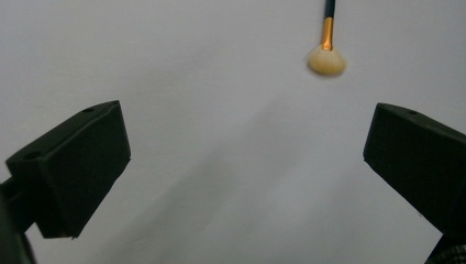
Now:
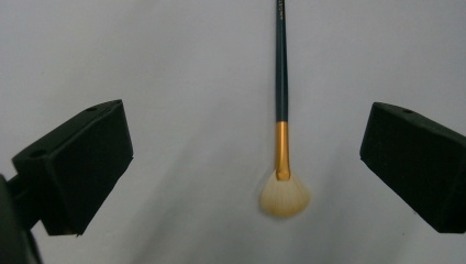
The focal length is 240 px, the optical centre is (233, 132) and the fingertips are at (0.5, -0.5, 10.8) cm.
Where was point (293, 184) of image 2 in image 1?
[335, 54]
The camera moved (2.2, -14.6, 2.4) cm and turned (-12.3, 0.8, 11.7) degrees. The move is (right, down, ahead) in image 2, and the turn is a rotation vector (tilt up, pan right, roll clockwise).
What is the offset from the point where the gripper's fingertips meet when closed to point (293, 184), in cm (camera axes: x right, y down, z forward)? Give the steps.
Match in image 1: (335, 54)
Lens distortion: small
With the camera's turn undone = (335, 54) rotated by (12.3, -0.8, -11.7) degrees = (317, -29)
Disparity in y = -29 - 184 = -213 px
Pixels from centre = -29 - 132 = -161 px
Depth = (focal length * move down - pixels from centre * move ahead) / disparity = (240 * (-14.6) - (-161) * 2.4) / (-213) = (-3504 - (-386.4)) / (-213) = -3117.6 / (-213) = 14.6 cm
Right of the camera = (x - centre x) * depth / focal length = (293 - 233) * 14.6 / 240 = 3.6 cm
Down from the camera = (y - centre y) * depth / focal length = (184 - 132) * 14.6 / 240 = 3.2 cm
From the fingertips = (right, down, depth) - fingertips = (3.6, 3.2, 14.6) - (0.5, -0.5, 10.8) = (3.1, 3.7, 3.8) cm
Between the fingers? no
